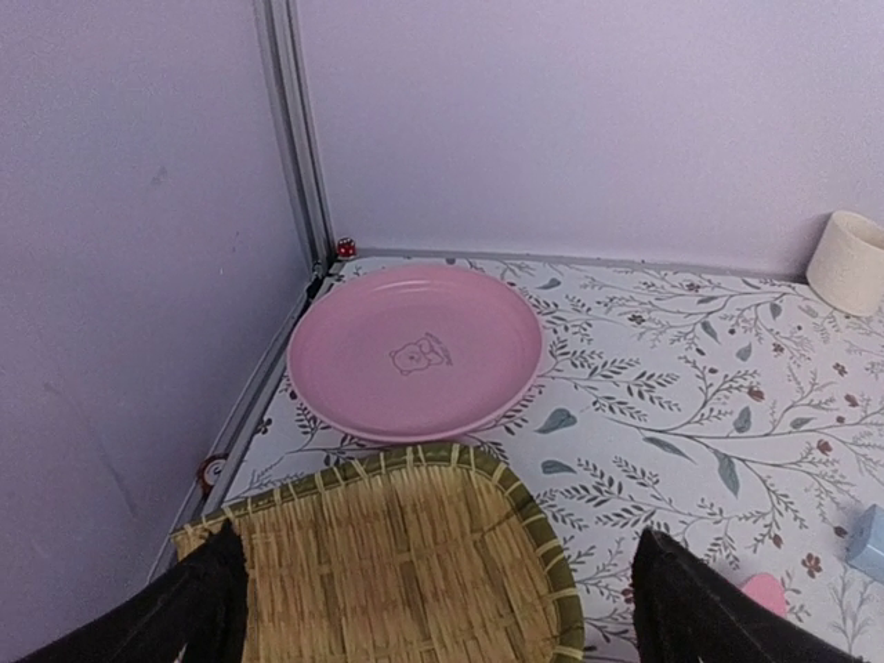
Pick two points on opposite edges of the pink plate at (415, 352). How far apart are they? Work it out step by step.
True size ≈ 19.3 cm
Opposite edges: (288, 369), (540, 338)
Size in the image = √((540 - 288)² + (369 - 338)²) = 254 px
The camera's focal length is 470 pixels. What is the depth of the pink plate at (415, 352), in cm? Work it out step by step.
Depth = focal length × true size / size in the image = 470 × 19.3 / 254 = 35.7 cm
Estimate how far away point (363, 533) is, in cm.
25.2
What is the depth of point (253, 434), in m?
0.348
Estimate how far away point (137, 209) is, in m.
0.268
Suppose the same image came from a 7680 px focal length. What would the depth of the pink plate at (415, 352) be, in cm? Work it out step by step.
Depth = focal length × true size / size in the image = 7680 × 19.3 / 254 = 583.6 cm
